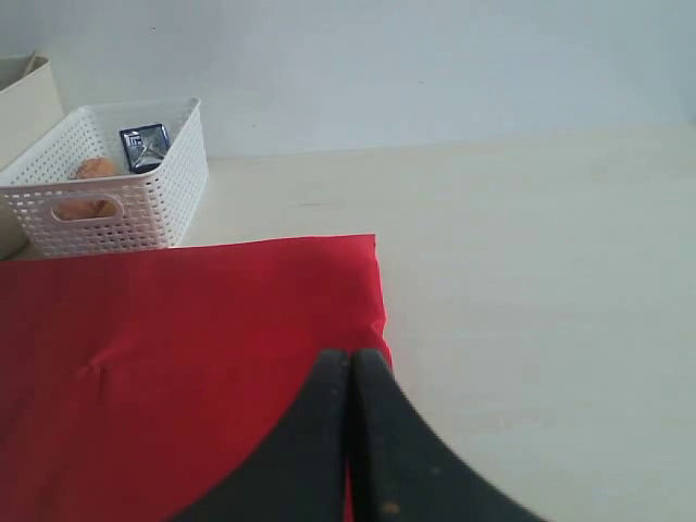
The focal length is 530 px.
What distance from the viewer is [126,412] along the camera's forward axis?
339 millimetres

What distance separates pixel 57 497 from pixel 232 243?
0.27m

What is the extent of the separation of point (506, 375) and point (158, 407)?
22.4 cm

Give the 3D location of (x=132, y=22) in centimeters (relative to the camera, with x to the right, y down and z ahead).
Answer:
(-23.9, -24.2, 60.5)

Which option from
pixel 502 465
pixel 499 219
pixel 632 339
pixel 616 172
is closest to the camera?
pixel 502 465

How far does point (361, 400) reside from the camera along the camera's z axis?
0.09 metres

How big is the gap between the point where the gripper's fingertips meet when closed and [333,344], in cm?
25.9

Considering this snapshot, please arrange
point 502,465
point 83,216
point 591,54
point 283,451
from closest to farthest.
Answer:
point 283,451
point 502,465
point 83,216
point 591,54

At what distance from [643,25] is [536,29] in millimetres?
119

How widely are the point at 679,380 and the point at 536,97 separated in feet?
1.34

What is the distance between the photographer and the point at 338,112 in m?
0.66

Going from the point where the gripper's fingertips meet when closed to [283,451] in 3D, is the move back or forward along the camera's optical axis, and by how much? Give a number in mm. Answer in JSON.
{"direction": "back", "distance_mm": 44}

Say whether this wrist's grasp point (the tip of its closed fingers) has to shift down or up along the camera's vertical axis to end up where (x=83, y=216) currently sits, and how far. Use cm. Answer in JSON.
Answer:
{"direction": "up", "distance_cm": 5.3}

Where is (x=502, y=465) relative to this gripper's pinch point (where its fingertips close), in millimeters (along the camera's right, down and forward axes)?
(85, 92, 179)

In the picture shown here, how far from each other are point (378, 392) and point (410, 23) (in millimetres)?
582

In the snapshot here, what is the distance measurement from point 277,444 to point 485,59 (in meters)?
0.62

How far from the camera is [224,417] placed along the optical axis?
33.0 centimetres

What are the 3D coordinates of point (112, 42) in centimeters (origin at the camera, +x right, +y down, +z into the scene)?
(-26.6, -22.4, 61.8)

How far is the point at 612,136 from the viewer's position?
2.169ft

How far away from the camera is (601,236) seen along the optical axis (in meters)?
0.48

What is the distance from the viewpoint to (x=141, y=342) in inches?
15.38

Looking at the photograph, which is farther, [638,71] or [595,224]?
[638,71]

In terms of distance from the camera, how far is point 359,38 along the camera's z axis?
615 mm

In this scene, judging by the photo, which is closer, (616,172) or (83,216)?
(83,216)

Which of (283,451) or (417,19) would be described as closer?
(283,451)

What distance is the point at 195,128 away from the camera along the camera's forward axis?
59.4cm

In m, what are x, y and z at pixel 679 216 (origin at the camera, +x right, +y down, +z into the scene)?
(0.307, -0.020, 0.499)
